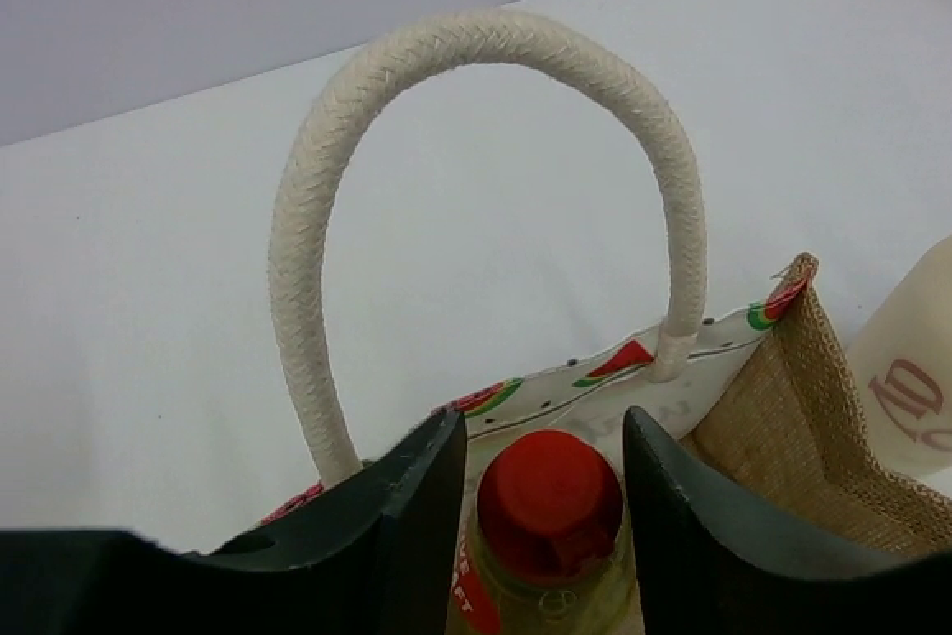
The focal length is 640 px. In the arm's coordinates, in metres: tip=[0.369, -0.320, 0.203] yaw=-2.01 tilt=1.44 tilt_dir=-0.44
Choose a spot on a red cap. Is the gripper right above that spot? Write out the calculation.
Red cap: pixel (549, 492)
Going straight down, the gripper lands at: (537, 591)
Gap right in the image ≈ 0.002 m
Gap up in the image ≈ -0.023 m, after correcting for the viewing angle (in raw pixels, the point is above the landing spot)
Image right, in the arm's axes = (cos(yaw), sin(yaw)) = (cos(-2.01), sin(-2.01)) = (-0.425, -0.905)
Image up, in the arm's axes = (-sin(yaw), cos(yaw)) = (0.905, -0.425)
Move = gap right × image right + gap up × image up = 0.002 × (-0.425, -0.905) + (-0.023) × (0.905, -0.425) = (-0.022, 0.008) m
New position = tip + move = (0.369, -0.320) + (-0.022, 0.008) = (0.347, -0.312) m
Distance to move = √((-0.022)² + 0.008²) = 0.023 m
Lined up (within 0.02 m)? 0.023 ≥ 0.02, so no
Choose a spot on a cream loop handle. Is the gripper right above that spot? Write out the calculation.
Cream loop handle: pixel (436, 45)
Going straight down, the gripper lands at: (537, 591)
Gap right in the image ≈ -0.017 m
Gap up in the image ≈ 0.037 m
Image right, in the arm's axes = (cos(yaw), sin(yaw)) = (cos(-2.01), sin(-2.01)) = (-0.425, -0.905)
Image up, in the arm's axes = (-sin(yaw), cos(yaw)) = (0.905, -0.425)
Move = gap right × image right + gap up × image up = -0.017 × (-0.425, -0.905) + 0.037 × (0.905, -0.425) = (0.041, 0.000) m
New position = tip + move = (0.369, -0.320) + (0.041, 0.000) = (0.410, -0.320) m
Distance to move = √(0.041² + 0.000²) = 0.041 m
Lined up (within 0.02 m)? 0.041 ≥ 0.02, so no
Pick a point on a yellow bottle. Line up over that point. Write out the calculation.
Yellow bottle: pixel (546, 574)
Going straight down, the gripper lands at: (537, 591)
Gap right in the image ≈ 0.001 m
Gap up in the image ≈ -0.036 m, after correcting for the viewing angle (in raw pixels, the point is above the landing spot)
Image right, in the arm's axes = (cos(yaw), sin(yaw)) = (cos(-2.01), sin(-2.01)) = (-0.425, -0.905)
Image up, in the arm's axes = (-sin(yaw), cos(yaw)) = (0.905, -0.425)
Move = gap right × image right + gap up × image up = 0.001 × (-0.425, -0.905) + (-0.036) × (0.905, -0.425) = (-0.033, 0.014) m
New position = tip + move = (0.369, -0.320) + (-0.033, 0.014) = (0.336, -0.306) m
Distance to move = √((-0.033)² + 0.014²) = 0.036 m
Already lined up (within 0.02 m)? 0.036 ≥ 0.02, so no
